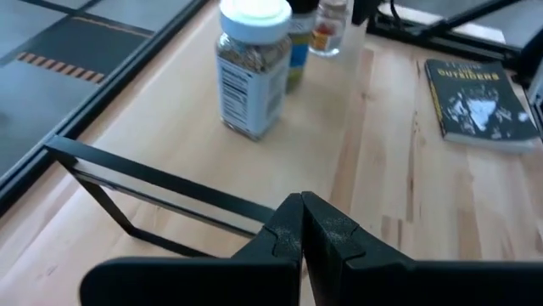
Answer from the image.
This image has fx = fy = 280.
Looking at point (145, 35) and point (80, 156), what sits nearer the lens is point (80, 156).
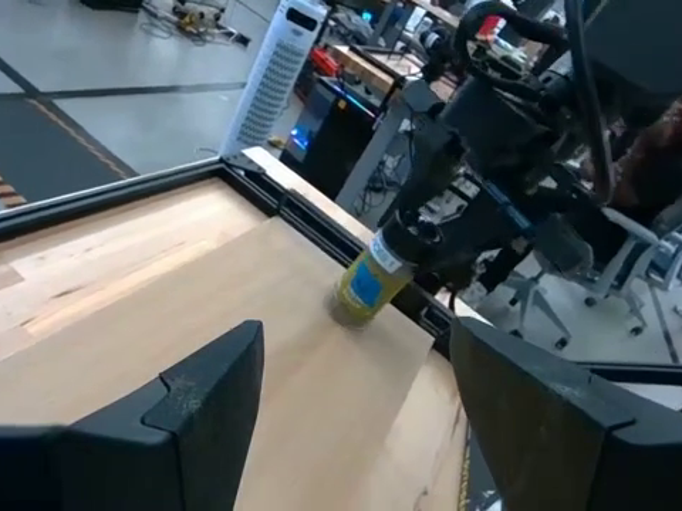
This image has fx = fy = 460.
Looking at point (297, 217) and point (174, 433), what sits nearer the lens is point (174, 433).
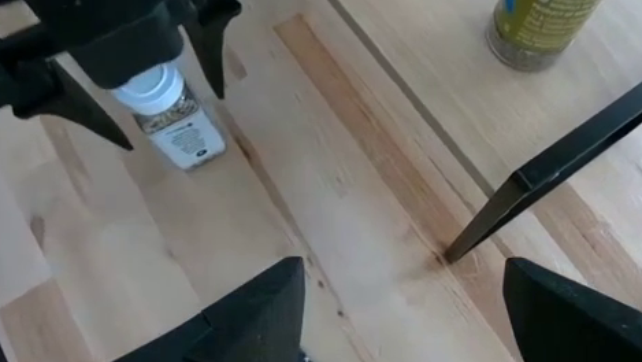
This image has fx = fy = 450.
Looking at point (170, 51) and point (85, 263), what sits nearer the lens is point (170, 51).
